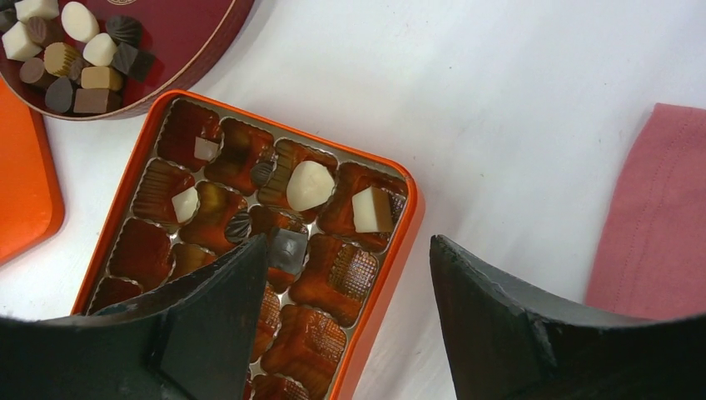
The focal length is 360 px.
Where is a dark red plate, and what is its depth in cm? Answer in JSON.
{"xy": [192, 28], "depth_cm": 29.9}
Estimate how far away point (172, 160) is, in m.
0.25
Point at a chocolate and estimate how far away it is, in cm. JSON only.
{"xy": [133, 62], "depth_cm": 29.4}
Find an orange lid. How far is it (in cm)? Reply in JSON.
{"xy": [30, 193], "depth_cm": 32.9}
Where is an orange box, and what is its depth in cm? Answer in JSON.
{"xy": [359, 260], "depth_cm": 22.7}
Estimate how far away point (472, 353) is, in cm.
9.7
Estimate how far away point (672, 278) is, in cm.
19.2
